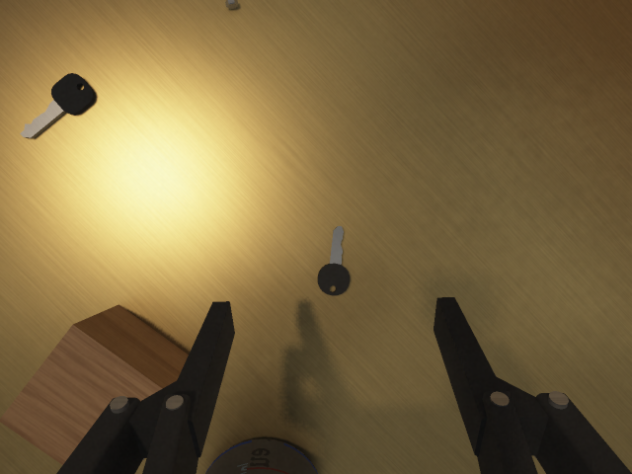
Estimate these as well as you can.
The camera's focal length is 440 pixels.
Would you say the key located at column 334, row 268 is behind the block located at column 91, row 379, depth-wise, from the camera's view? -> Yes.
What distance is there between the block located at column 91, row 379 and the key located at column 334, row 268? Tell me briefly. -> Somewhere around 137 mm.
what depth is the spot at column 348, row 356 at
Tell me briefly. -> 265 mm, roughly.
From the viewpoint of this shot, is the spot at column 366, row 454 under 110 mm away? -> No.
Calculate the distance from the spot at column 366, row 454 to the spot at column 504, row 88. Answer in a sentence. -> That's roughly 239 mm.
